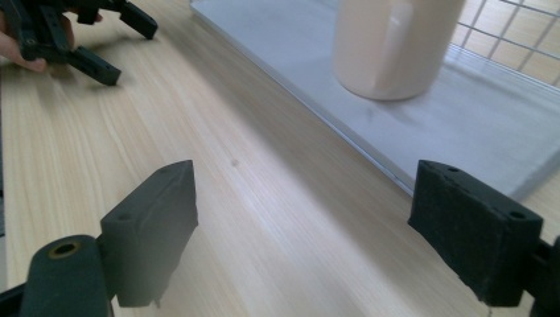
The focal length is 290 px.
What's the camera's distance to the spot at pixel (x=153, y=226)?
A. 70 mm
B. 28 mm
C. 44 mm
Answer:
A
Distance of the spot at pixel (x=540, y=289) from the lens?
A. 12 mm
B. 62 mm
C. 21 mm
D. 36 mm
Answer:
B
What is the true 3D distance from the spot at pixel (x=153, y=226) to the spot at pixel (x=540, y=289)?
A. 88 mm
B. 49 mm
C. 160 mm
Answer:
A
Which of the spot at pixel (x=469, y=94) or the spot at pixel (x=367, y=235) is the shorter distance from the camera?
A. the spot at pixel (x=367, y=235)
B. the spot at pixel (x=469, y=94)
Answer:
A
